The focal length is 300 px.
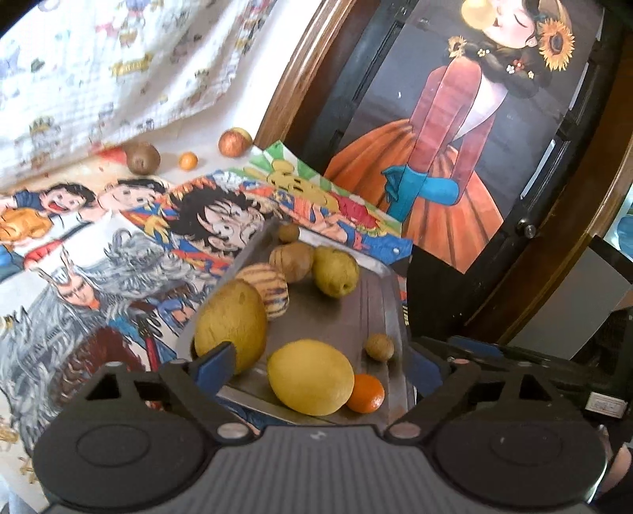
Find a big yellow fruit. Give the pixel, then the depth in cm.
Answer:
(311,376), 18.4 cm

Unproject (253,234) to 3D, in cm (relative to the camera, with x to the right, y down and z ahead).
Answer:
(-8.6, -5.3, 37.9)

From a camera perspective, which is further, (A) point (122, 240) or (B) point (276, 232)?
(B) point (276, 232)

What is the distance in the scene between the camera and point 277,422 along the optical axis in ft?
0.621

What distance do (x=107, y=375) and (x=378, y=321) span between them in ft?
0.985

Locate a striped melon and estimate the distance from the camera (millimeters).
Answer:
[267, 289], 236 millimeters

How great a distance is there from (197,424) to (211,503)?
2.8 centimetres

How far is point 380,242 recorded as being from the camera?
0.473 meters

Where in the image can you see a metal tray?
(348, 316)

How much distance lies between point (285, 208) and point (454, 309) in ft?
2.734

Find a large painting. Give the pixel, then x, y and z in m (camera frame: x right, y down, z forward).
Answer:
(455, 138), at (0.415, -0.410, 0.753)

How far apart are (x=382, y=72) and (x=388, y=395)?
0.855 metres

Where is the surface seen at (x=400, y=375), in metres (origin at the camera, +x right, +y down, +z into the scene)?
(0.079, 0.098, 0.265)

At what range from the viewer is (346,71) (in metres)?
0.729

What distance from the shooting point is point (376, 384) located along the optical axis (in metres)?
0.221

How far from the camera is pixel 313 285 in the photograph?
0.343 meters

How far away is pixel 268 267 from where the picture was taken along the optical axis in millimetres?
251

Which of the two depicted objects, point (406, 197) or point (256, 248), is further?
point (406, 197)

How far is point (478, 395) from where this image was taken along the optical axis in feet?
0.254

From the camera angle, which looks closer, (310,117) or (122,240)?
(122,240)

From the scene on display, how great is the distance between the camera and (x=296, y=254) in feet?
1.010

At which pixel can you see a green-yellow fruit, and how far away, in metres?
[336, 271], 0.313 metres
